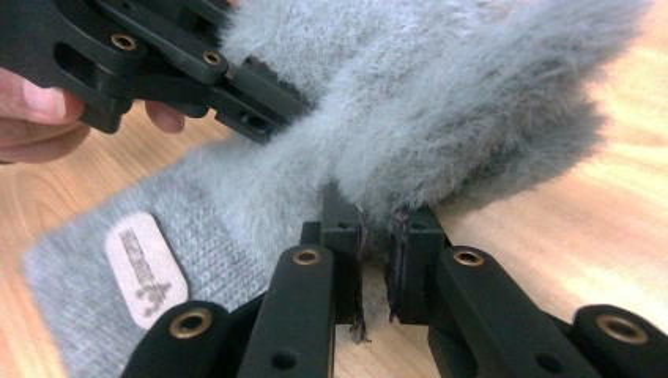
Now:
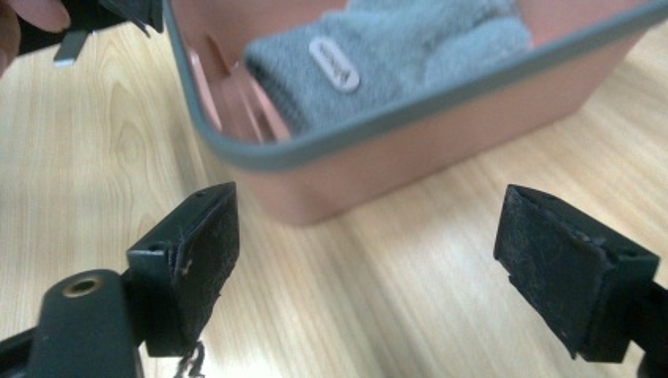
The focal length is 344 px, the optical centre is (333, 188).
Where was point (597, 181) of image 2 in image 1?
out of view
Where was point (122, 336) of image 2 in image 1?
on the gripper
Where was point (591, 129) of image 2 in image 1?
out of view
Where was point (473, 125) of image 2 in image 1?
out of view
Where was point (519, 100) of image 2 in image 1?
out of view
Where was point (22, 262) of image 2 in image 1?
out of view
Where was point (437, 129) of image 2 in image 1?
out of view
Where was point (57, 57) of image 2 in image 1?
out of view
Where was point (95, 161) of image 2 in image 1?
out of view
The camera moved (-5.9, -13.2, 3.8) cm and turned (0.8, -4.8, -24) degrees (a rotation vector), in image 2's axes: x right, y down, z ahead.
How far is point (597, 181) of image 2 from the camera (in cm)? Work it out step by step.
Same point in image 1: out of view, so can't triangulate
Depth ~ 21.5 cm
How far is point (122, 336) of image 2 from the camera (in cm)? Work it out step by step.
Same point in image 1: it moves with the camera, so can't triangulate
Depth ~ 5.0 cm
